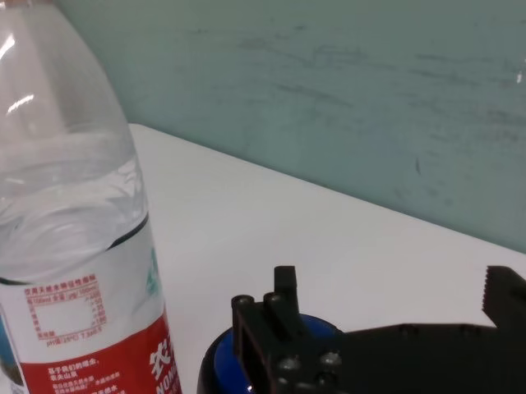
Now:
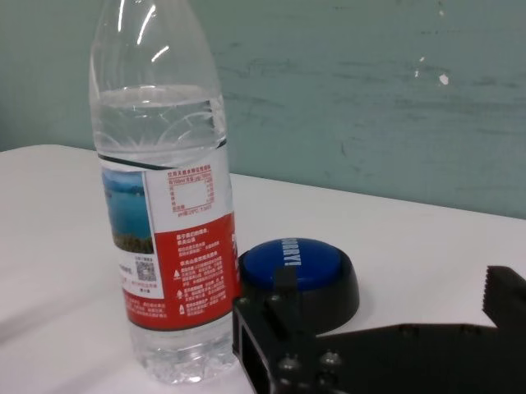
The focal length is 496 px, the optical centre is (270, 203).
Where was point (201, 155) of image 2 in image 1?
[79, 263]
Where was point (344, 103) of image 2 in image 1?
[422, 108]
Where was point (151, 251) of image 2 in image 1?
[21, 383]
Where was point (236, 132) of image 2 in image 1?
[297, 130]
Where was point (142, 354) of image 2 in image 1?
out of view
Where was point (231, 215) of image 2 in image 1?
[148, 330]
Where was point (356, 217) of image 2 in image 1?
[417, 264]
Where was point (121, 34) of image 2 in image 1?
out of view
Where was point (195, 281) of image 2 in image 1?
out of view
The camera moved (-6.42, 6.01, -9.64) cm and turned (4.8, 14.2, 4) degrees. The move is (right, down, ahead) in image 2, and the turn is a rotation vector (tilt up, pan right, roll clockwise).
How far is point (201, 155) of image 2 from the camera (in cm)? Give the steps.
In image 1: (79, 263)
Lens distortion: small
With the camera's turn undone = (79, 263) rotated by (-4.8, -14.2, -4) degrees = (-78, 338)
Disparity in x = -78 - 201 = -279 px
Pixels from centre = -78 - 270 = -348 px
Depth = (focal length * move right - pixels from centre * move ahead) / disparity = (496 * (-6.42) - (-348) * (-9.64)) / (-279) = (-3184.32 - 3354.72) / (-279) = -6539.04 / (-279) = 23.4 cm
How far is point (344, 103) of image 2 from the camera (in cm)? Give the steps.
In image 1: (422, 108)
Lens distortion: small
With the camera's turn undone = (422, 108) rotated by (-4.8, -14.2, -4) degrees = (288, 148)
Disparity in x = 288 - 344 = -56 px
Pixels from centre = 288 - 270 = 18 px
Depth = (focal length * move right - pixels from centre * move ahead) / disparity = (496 * (-6.42) - 18 * (-9.64)) / (-56) = (-3184.32 - (-173.52)) / (-56) = -3010.8 / (-56) = 53.8 cm
